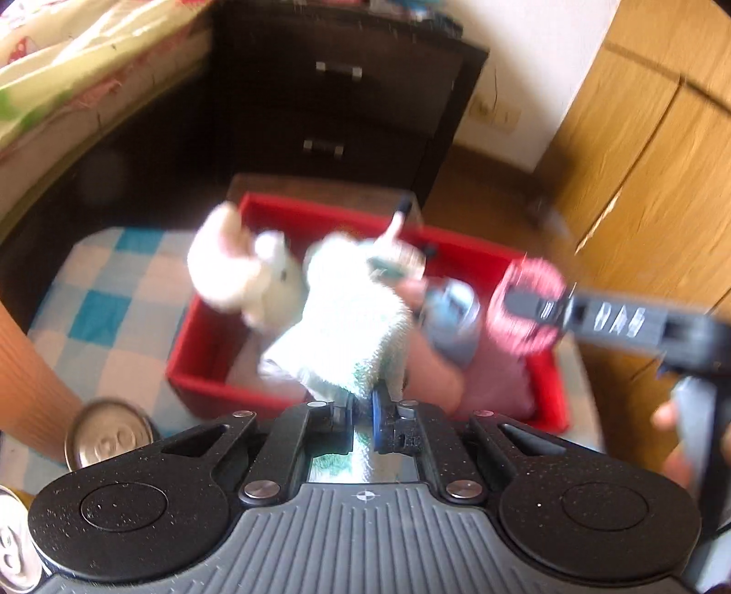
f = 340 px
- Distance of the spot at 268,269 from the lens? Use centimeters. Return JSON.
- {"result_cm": 19.6}
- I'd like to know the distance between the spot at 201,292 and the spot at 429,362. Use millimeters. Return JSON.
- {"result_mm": 156}
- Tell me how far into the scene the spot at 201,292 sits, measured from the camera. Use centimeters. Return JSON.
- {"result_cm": 20.0}
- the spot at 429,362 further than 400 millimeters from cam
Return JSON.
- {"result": false}
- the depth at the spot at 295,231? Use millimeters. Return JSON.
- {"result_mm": 313}
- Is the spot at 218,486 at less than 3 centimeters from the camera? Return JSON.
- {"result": false}
